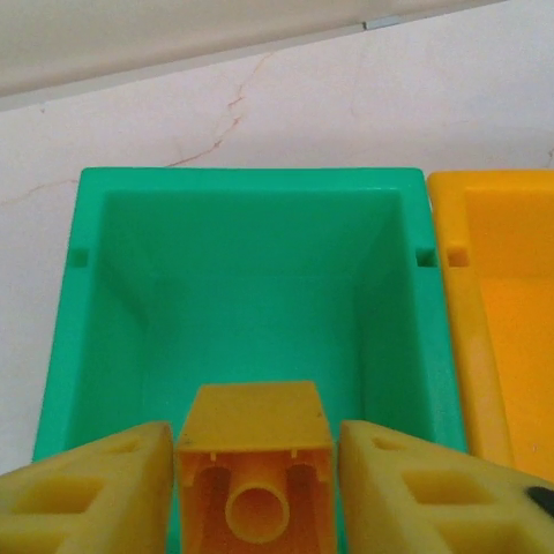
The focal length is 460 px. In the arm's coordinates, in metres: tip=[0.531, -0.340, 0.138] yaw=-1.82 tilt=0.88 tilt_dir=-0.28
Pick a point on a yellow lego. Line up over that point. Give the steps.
Yellow lego: pixel (249, 496)
Spot straight below the gripper: (255, 445)
Gap right in the picture: about -0.002 m
Gap up in the picture: about -0.010 m
Picture right, in the arm's axes = (cos(yaw), sin(yaw)) = (cos(-1.82), sin(-1.82)) = (-0.247, -0.969)
Picture up, in the arm's axes = (-sin(yaw), cos(yaw)) = (0.969, -0.247)
Move = gap right * picture right + gap up * picture up = -0.002 * (-0.247, -0.969) + (-0.010) * (0.969, -0.247) = (-0.009, 0.004) m
Goal = tip + move = (0.531, -0.340) + (-0.009, 0.004) = (0.522, -0.336) m
Length of the move = sqrt((-0.009)^2 + 0.004^2) = 0.010 m
Lined up before the move (within 0.02 m)? 0.010 < 0.02, so yes
